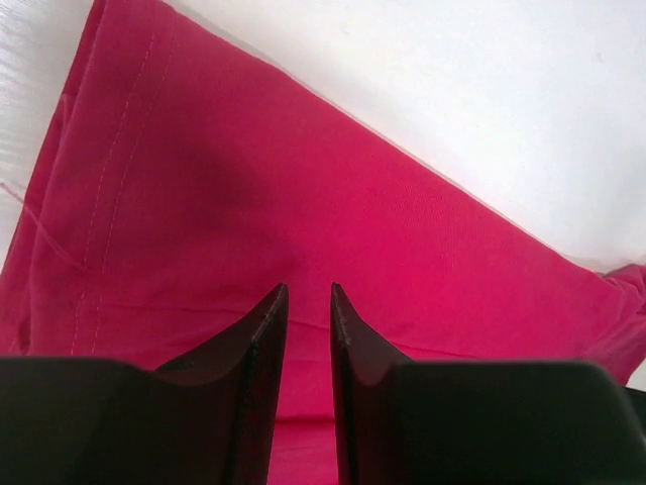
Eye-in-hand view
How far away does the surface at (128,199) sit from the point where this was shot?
Maybe 0.13 metres.
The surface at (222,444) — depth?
The depth is 0.06 metres.
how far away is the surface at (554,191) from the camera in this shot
I'd say 0.29 metres.
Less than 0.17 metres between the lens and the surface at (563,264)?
No
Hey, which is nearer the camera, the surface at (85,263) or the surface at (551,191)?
The closer one is the surface at (85,263).
